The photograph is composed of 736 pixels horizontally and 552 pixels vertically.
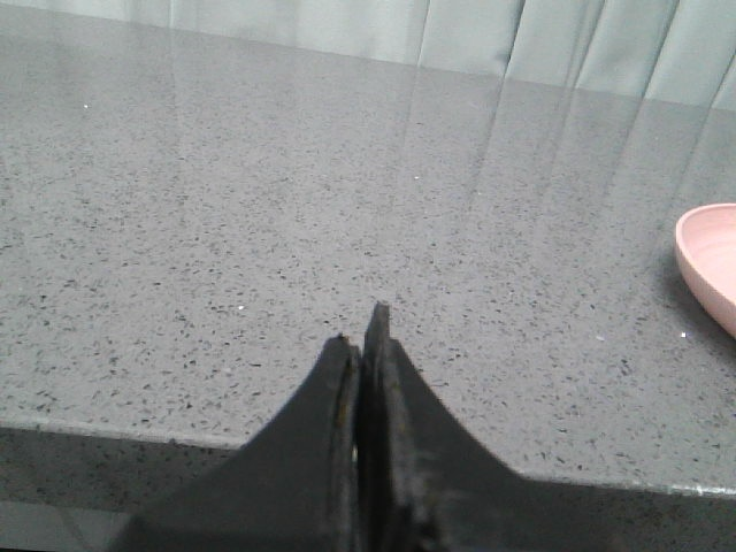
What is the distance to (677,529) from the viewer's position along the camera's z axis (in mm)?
192

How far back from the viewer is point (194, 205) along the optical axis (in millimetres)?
313

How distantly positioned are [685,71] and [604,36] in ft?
0.40

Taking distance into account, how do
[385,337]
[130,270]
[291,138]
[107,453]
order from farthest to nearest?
[291,138] > [130,270] > [107,453] > [385,337]

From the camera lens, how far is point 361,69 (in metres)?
0.67

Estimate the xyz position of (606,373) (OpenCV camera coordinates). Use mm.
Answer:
(98, 51, 234)

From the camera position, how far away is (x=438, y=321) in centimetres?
24.8

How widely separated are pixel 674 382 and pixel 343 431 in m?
0.20

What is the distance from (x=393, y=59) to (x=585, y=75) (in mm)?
250

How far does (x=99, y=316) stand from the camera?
22.1cm

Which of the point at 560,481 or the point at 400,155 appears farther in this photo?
the point at 400,155

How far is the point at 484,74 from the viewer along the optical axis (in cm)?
73.9

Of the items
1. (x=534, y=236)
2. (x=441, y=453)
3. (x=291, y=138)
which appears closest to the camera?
(x=441, y=453)

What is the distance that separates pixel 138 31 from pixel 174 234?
1.656 ft

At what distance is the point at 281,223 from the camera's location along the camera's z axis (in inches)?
12.13

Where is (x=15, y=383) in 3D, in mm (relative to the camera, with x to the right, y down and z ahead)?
(-116, 44, 186)

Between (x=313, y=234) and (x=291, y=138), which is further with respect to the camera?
(x=291, y=138)

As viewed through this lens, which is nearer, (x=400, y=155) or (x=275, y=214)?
(x=275, y=214)

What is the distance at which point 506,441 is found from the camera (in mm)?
194

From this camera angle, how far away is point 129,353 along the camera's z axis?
206 mm

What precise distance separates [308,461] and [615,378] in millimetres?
196

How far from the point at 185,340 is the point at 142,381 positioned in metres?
0.02

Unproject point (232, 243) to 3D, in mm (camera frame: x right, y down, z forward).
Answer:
(-68, -4, 283)
